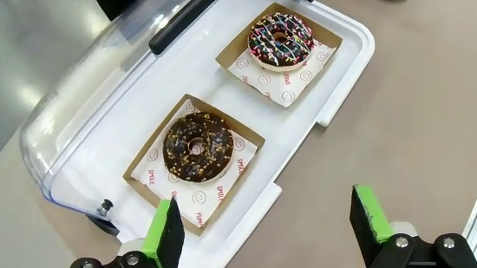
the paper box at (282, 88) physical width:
13.0 centimetres
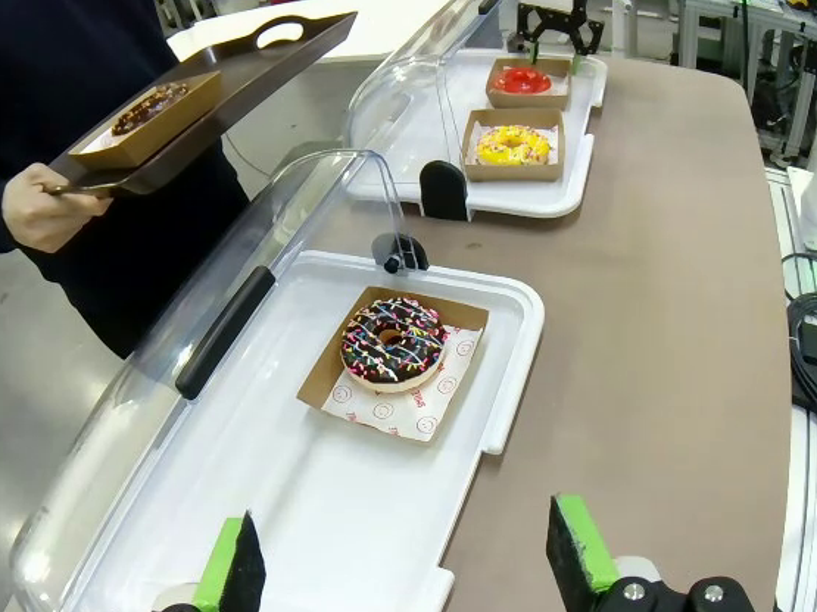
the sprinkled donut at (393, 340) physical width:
9.0 centimetres
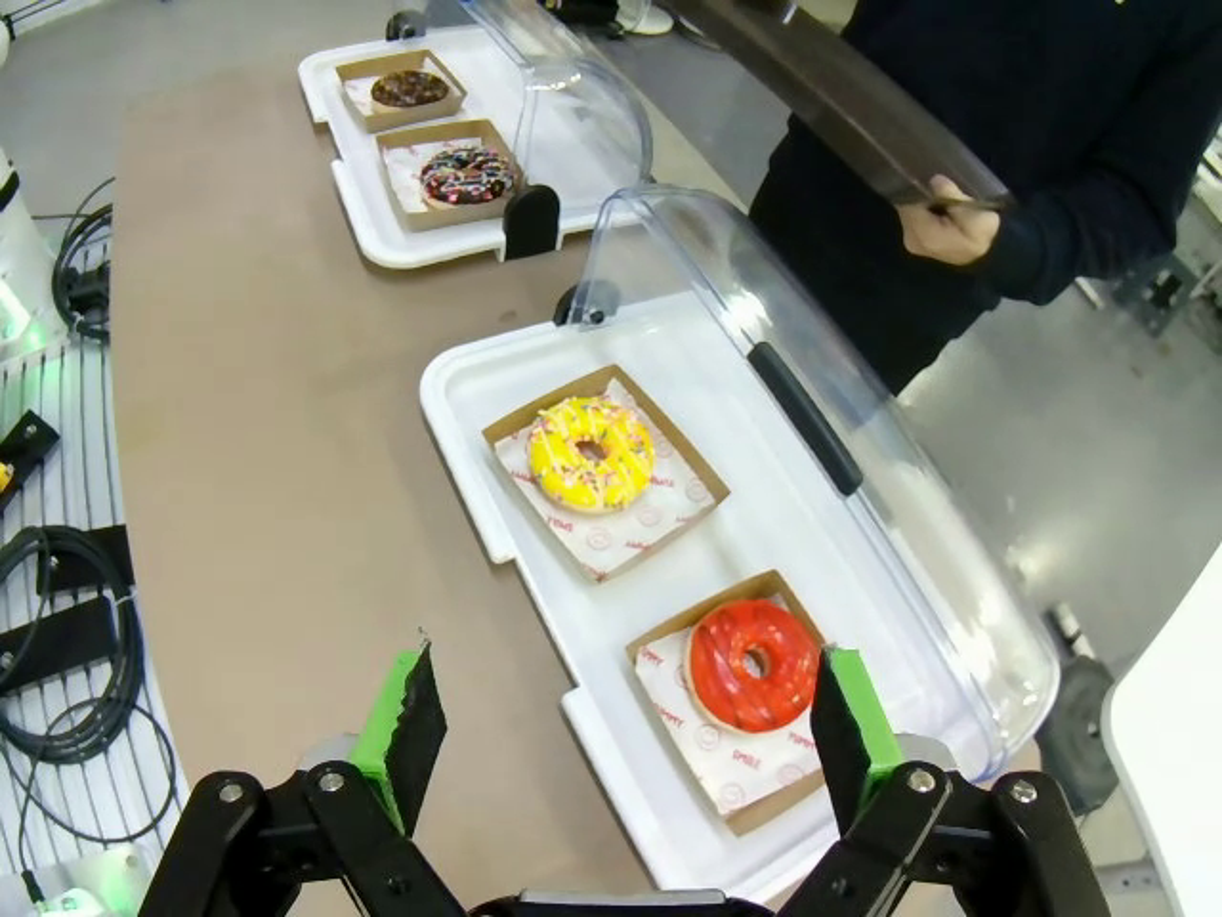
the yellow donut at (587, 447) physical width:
9.4 centimetres
